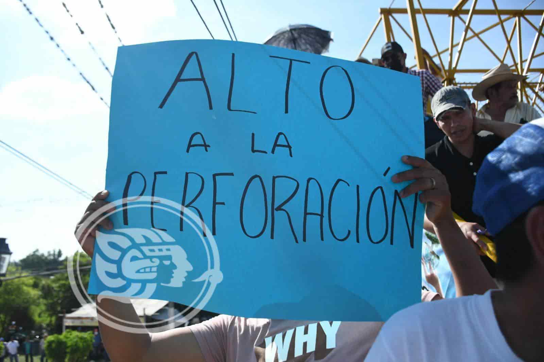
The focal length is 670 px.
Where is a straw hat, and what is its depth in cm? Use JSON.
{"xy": [494, 80], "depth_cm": 429.6}
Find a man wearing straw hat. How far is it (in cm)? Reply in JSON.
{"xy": [503, 97], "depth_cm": 422.9}
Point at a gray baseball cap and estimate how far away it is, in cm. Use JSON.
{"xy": [448, 100], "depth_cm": 341.4}
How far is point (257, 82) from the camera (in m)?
2.607
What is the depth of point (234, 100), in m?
2.592
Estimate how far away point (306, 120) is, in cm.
259.2
